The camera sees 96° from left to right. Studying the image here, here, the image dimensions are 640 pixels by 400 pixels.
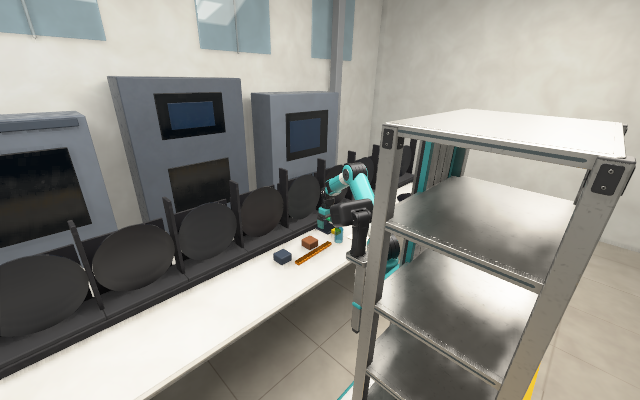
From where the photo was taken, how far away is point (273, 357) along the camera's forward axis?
1.941m

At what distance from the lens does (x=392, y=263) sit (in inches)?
45.64

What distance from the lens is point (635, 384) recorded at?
1834 mm

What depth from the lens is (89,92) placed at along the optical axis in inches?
90.56

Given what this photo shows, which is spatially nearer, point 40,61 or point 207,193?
point 40,61

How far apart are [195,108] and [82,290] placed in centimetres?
184.5

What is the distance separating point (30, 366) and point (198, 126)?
2.046 meters

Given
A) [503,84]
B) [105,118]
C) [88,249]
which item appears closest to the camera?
[88,249]

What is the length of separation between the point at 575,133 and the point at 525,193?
38.1cm

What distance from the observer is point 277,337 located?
82.21 inches

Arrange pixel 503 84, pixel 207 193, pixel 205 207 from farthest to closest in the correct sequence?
1. pixel 503 84
2. pixel 207 193
3. pixel 205 207

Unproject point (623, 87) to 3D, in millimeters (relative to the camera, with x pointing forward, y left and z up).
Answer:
(3009, -3168, 1174)

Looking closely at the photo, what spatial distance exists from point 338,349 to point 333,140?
2645 millimetres

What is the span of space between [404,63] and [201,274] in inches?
173.56

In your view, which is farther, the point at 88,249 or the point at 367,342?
the point at 88,249

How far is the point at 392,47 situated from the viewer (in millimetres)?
4585

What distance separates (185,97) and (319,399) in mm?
2498

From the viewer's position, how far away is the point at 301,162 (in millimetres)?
3586

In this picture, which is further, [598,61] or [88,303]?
[598,61]

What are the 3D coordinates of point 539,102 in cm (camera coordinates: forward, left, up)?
(351.3, -267.5, 118.8)

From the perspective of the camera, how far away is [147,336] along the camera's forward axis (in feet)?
3.843

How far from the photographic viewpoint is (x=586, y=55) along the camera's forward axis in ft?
10.274

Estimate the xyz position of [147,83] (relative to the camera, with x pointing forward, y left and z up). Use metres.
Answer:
(2.269, 1.357, 0.917)
